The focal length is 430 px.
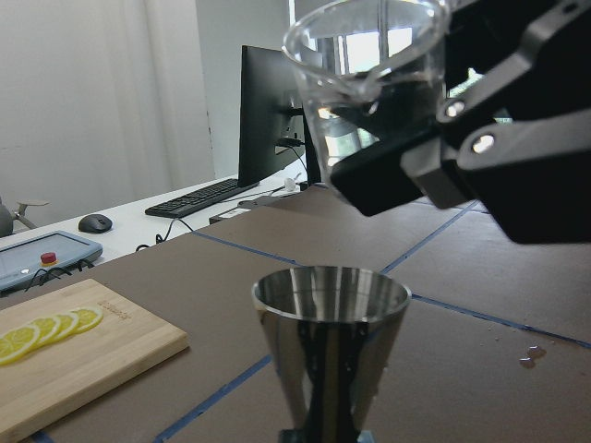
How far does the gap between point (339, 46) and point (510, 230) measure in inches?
2.95

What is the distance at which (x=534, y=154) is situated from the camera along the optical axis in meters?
0.08

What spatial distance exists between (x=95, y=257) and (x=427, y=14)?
3.304ft

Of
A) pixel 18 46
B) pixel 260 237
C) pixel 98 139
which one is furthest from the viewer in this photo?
pixel 98 139

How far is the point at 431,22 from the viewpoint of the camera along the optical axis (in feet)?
0.41

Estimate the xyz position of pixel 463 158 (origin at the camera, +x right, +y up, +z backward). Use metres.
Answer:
(0.036, 0.014, -0.091)

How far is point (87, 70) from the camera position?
249.7 cm

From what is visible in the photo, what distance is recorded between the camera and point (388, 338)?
0.622ft

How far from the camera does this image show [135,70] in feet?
8.14

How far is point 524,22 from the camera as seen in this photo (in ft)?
0.44

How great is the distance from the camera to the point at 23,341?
451 millimetres

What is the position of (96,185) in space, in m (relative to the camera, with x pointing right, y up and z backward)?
(-1.231, 0.234, -2.648)

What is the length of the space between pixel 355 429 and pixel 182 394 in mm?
253

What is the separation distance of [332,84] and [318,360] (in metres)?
0.11

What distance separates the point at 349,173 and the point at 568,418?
0.35 m

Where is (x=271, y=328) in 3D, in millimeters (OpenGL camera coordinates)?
(-11, -45, -184)

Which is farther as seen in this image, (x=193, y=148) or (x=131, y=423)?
(x=193, y=148)

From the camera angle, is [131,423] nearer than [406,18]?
No

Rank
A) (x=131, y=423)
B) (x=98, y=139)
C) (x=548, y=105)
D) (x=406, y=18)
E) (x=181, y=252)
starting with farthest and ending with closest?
(x=98, y=139)
(x=181, y=252)
(x=131, y=423)
(x=406, y=18)
(x=548, y=105)

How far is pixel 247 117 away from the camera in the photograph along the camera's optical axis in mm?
973

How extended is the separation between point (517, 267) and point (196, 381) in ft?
1.56

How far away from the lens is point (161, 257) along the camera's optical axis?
0.73 meters

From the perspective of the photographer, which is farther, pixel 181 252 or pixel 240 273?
pixel 181 252
